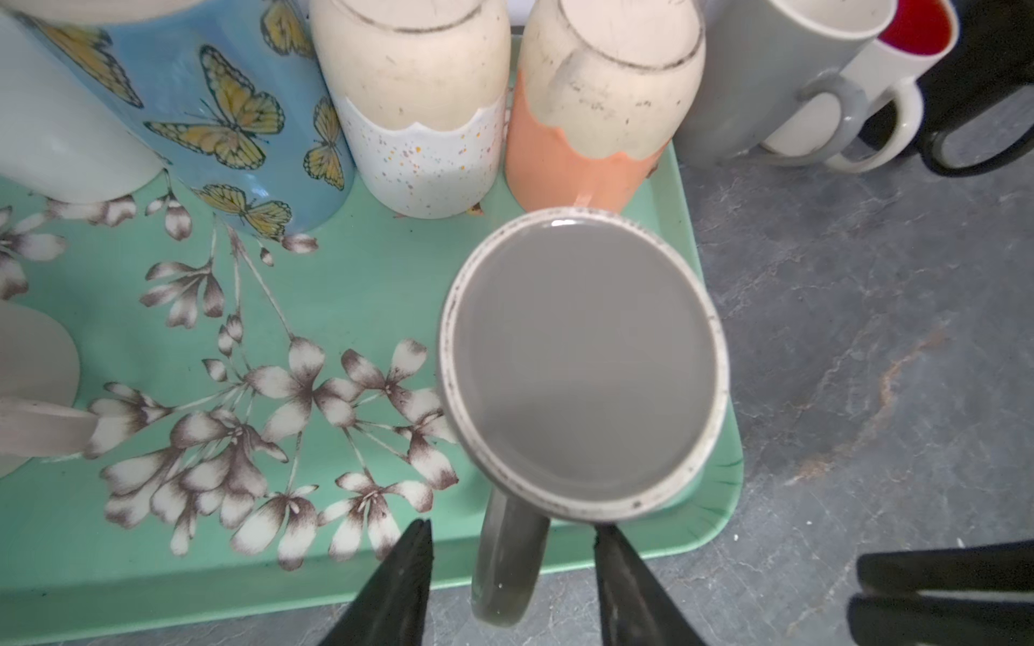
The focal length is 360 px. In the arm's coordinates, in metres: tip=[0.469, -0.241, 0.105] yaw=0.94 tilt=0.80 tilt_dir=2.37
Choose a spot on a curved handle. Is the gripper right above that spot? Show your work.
Curved handle: at (906, 95)
Where the gripper would land: (488, 494)
Error right in the picture ≈ 0.239 m
Error up in the picture ≈ 0.205 m
Picture right, in the arm's axes = (cos(yaw), sin(yaw)) = (cos(0.94), sin(0.94)) = (0.590, 0.808)
Picture up, in the arm's axes = (-sin(yaw), cos(yaw)) = (-0.808, 0.590)
Move = error right × picture right + error up × picture up = 0.239 × (0.590, 0.808) + 0.205 × (-0.808, 0.590) = (-0.025, 0.314) m
New position = tip + move = (0.469, -0.241) + (-0.025, 0.314) = (0.444, 0.073) m
Distance to move = √((-0.025)² + 0.314²) = 0.315 m
Lined up (within 0.02 m)? 0.315 ≥ 0.02, so no
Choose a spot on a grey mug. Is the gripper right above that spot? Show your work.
Grey mug: at (781, 46)
Where the gripper would land: (488, 494)
Error right in the picture ≈ 0.132 m
Error up in the picture ≈ 0.192 m
Picture right, in the arm's axes = (cos(yaw), sin(yaw)) = (cos(0.94), sin(0.94)) = (0.590, 0.808)
Picture up, in the arm's axes = (-sin(yaw), cos(yaw)) = (-0.808, 0.590)
Move = error right × picture right + error up × picture up = 0.132 × (0.590, 0.808) + 0.192 × (-0.808, 0.590) = (-0.077, 0.220) m
New position = tip + move = (0.469, -0.241) + (-0.077, 0.220) = (0.392, -0.021) m
Distance to move = √((-0.077)² + 0.220²) = 0.233 m
Lined up (within 0.02 m)? 0.233 ≥ 0.02, so no
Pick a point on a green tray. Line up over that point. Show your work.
Green tray: at (91, 577)
Where the gripper would land: (488, 494)
Error right in the picture ≈ -0.170 m
Error up in the picture ≈ -0.028 m
Picture right, in the arm's axes = (cos(yaw), sin(yaw)) = (cos(0.94), sin(0.94)) = (0.590, 0.808)
Picture up, in the arm's axes = (-sin(yaw), cos(yaw)) = (-0.808, 0.590)
Move = error right × picture right + error up × picture up = -0.170 × (0.590, 0.808) + (-0.028) × (-0.808, 0.590) = (-0.078, -0.154) m
New position = tip + move = (0.469, -0.241) + (-0.078, -0.154) = (0.391, -0.395) m
Distance to move = √((-0.078)² + (-0.154)²) = 0.173 m
Lined up before the move (within 0.02 m)? 0.173 ≥ 0.02, so no
